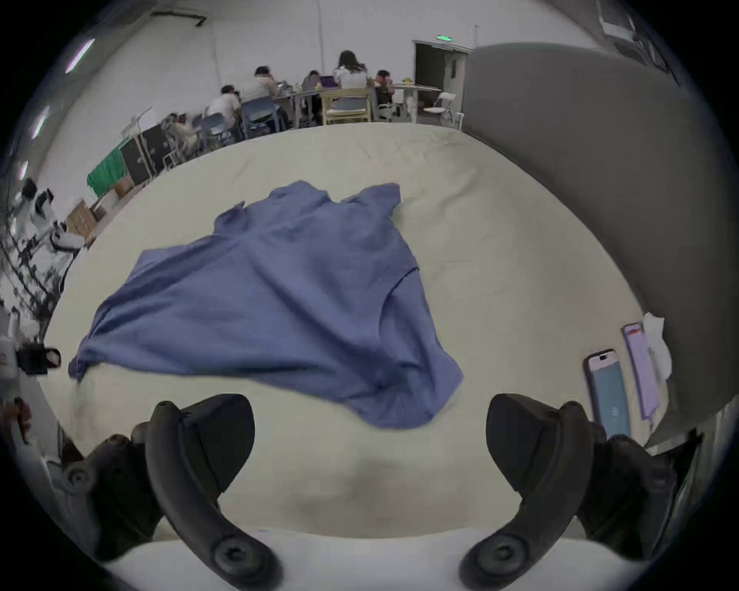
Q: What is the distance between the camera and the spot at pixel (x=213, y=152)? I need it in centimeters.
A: 90 cm from the camera.
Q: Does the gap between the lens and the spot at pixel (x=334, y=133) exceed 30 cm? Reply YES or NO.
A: YES
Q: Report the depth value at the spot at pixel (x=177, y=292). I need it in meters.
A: Looks like 0.25 m.
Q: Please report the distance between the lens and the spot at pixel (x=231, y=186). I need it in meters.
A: It's 0.46 m away.
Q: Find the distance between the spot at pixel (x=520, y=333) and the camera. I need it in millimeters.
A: Estimated at 210 mm.
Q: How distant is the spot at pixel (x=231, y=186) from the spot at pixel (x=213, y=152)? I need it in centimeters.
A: It's about 91 cm.
